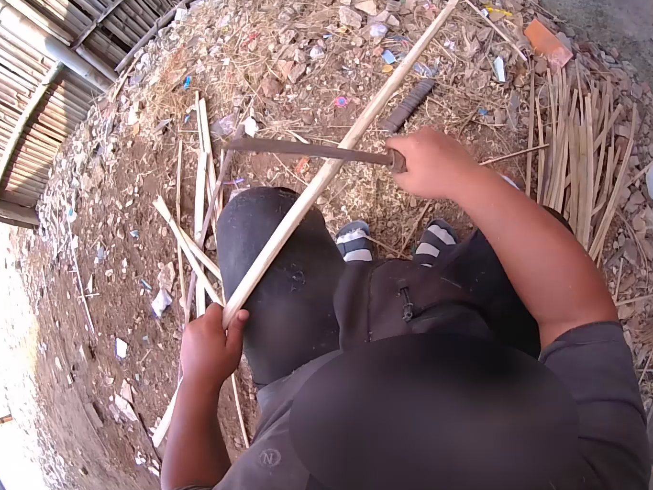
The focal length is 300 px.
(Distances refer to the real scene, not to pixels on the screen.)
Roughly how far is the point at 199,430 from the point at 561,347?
44.8 centimetres

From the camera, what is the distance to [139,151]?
1.026m

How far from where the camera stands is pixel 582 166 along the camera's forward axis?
0.593m

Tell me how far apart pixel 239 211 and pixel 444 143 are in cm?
29.7

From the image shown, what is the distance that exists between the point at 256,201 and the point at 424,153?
0.238m

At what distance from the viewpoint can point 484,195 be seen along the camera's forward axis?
295 mm

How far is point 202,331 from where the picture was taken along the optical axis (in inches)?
14.10

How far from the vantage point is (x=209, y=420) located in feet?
1.092

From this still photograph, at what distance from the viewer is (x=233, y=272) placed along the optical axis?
41.2 cm

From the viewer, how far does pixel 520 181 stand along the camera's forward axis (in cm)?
71.8

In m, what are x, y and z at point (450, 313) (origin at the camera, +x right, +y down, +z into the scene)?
(0.117, 0.067, 0.258)

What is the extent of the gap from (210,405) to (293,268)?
0.232 meters

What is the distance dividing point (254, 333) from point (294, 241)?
6.13 inches

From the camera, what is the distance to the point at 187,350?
1.185 ft

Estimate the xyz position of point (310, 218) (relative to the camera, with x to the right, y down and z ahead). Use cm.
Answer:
(-2.3, -3.8, 43.1)

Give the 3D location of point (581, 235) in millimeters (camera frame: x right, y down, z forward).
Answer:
(706, -13, 592)

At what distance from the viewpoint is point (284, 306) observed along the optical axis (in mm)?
401
